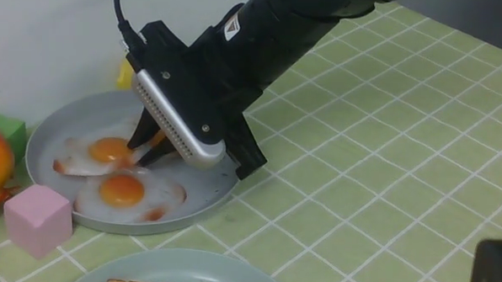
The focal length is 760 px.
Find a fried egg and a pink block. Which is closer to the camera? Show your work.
Fried egg: pixel (132, 195), depth: about 63.4 cm
Pink block: pixel (39, 219), depth: about 56.3 cm
Compare the depths: 56.3 < 63.4
Closer: pink block
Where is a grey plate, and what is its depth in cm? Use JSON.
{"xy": [180, 267], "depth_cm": 57.8}
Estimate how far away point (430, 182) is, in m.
0.712
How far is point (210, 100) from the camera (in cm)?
56.6
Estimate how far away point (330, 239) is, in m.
0.635
